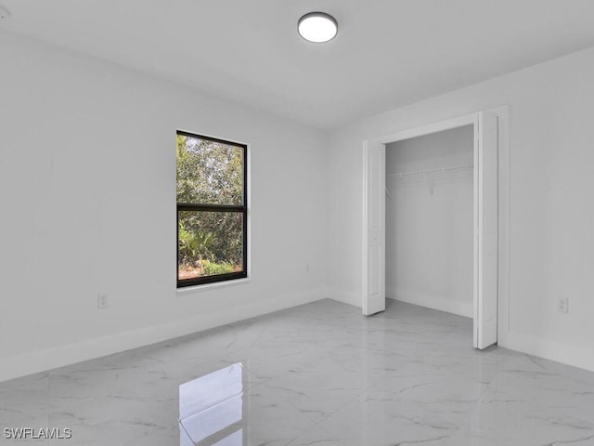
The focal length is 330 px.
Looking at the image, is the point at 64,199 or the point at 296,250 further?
the point at 296,250

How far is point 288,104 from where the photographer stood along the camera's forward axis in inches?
149

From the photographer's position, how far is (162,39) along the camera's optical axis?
2.46 meters

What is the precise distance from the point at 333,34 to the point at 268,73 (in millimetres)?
885

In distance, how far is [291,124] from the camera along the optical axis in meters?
4.37

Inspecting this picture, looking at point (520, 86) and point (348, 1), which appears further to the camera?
point (520, 86)

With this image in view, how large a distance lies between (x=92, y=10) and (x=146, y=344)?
8.67 ft

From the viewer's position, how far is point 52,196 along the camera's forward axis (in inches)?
100

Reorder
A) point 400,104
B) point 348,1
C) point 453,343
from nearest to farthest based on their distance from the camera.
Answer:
point 348,1 < point 453,343 < point 400,104

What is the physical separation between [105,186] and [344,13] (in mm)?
2312

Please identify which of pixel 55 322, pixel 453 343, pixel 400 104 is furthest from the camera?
pixel 400 104

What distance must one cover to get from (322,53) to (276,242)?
7.46ft

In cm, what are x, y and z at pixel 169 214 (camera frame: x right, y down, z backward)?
(-125, -9, -323)

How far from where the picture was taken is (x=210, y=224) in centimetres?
363

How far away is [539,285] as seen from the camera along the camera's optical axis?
2799 millimetres

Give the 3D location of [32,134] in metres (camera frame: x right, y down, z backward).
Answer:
(-1.98, -0.67, -2.47)

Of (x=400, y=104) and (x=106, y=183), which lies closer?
(x=106, y=183)

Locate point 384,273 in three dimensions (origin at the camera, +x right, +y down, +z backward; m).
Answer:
(1.14, 0.66, -4.26)

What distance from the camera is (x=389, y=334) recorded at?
3.28 m

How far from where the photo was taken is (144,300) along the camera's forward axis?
3041 mm

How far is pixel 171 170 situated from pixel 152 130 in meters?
0.40

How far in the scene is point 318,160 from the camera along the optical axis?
473 cm

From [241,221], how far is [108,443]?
99.2 inches
